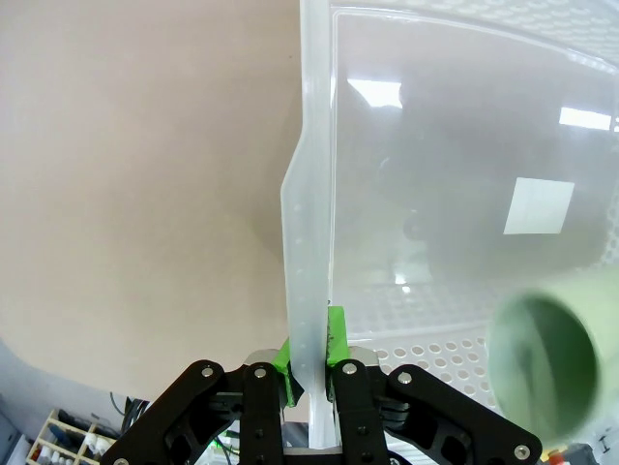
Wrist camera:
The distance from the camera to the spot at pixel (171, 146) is 7 inches.
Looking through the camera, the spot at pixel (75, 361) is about 12 inches away.
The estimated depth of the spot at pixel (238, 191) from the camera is 8 inches.
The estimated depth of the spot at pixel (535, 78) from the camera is 6 inches.
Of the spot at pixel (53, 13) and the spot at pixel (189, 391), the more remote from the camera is the spot at pixel (53, 13).
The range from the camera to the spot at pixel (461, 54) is 6 inches.
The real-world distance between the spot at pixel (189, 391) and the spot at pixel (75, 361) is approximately 13 inches.
